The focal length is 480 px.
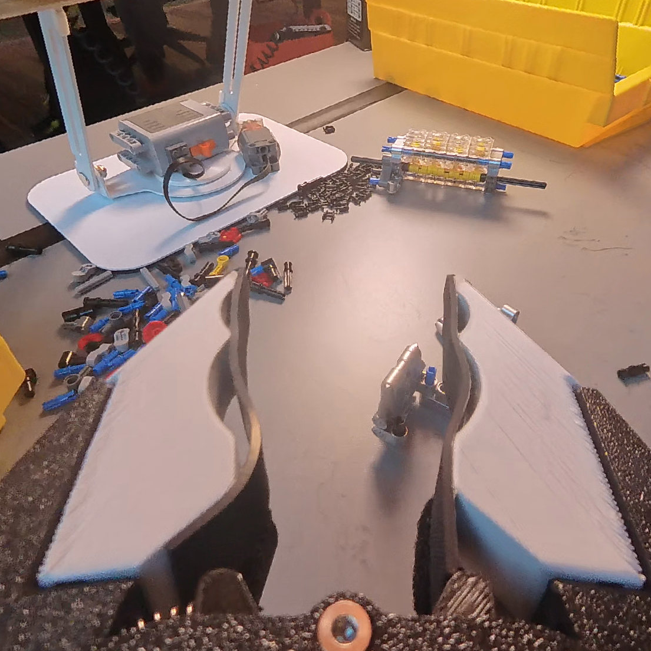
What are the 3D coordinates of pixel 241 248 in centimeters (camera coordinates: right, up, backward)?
(-5.7, 5.4, -33.7)

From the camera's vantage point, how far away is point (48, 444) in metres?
0.082

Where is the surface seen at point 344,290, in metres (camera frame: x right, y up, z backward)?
(0.013, 0.022, -0.299)

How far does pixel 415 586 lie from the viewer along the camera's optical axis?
0.579 feet

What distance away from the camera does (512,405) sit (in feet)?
0.283

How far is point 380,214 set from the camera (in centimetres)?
35.8

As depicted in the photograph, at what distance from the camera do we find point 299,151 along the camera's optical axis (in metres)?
0.425

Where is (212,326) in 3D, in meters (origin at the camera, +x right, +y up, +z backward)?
(-0.025, 0.000, -0.111)

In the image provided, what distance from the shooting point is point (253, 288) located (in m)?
0.298

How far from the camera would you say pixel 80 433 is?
0.084m

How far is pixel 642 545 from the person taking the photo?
62 millimetres

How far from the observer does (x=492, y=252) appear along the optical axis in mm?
318
